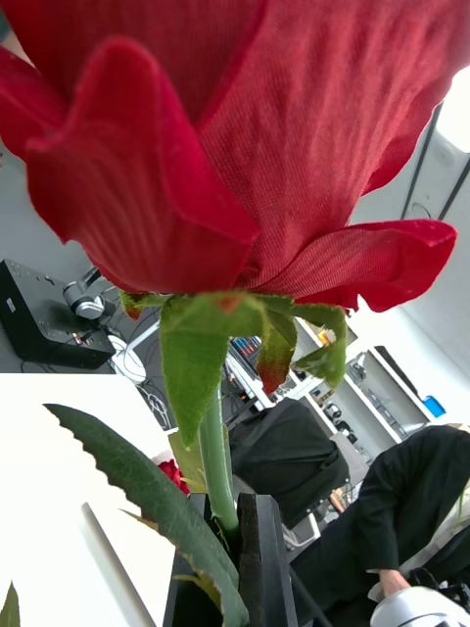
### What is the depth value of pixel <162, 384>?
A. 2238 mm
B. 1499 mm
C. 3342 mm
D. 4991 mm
C. 3342 mm

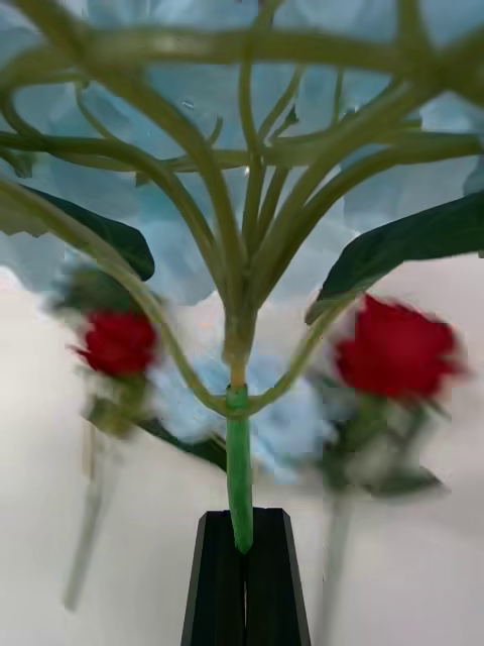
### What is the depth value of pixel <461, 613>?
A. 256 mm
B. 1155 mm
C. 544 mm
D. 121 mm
A. 256 mm

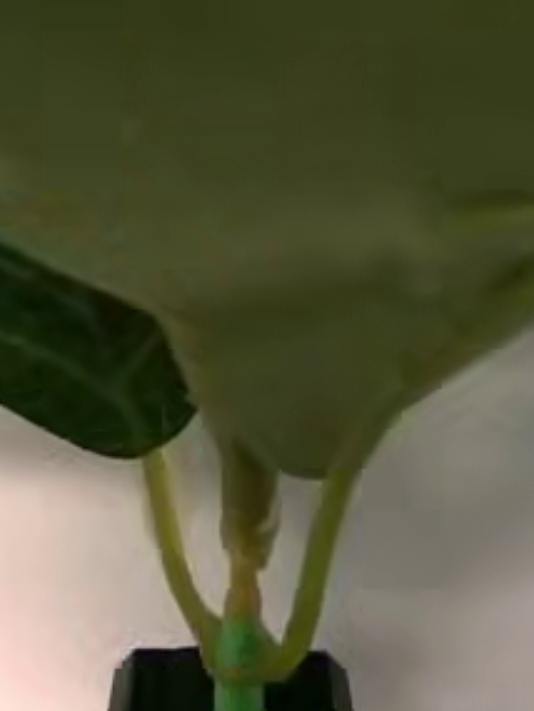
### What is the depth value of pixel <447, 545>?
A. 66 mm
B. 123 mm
B. 123 mm

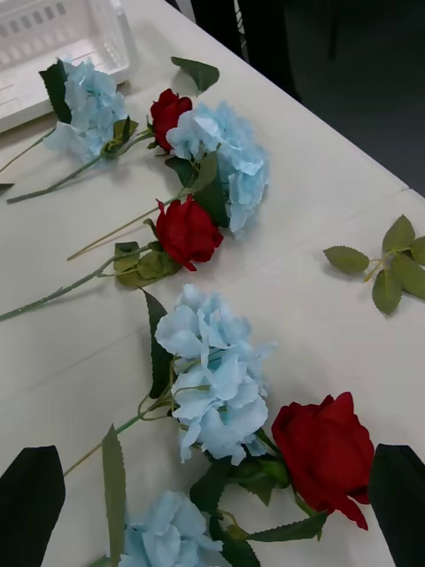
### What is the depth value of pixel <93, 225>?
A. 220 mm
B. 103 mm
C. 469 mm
C. 469 mm

